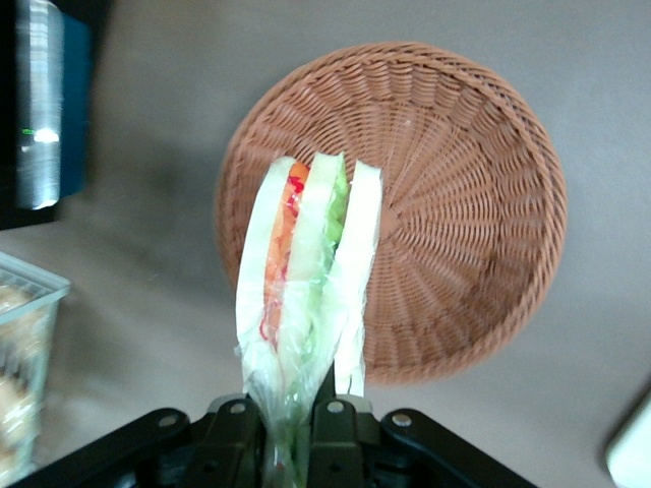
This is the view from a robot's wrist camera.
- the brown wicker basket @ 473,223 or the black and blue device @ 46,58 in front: The black and blue device.
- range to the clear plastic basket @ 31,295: 45 cm.
